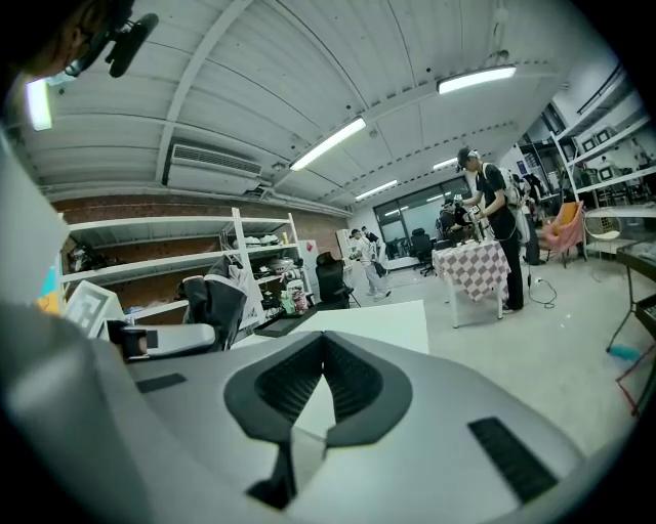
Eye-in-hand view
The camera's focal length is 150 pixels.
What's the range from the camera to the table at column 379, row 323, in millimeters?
Estimated at 542 millimeters.

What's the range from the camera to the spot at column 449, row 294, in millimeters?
Estimated at 1343 millimeters.

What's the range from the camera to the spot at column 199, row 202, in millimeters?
Estimated at 1945 millimeters.

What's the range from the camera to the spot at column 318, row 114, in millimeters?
Estimated at 1605 millimeters.

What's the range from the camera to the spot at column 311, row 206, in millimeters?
Estimated at 3875 millimeters.

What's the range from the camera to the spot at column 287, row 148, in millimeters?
Estimated at 2139 millimeters.

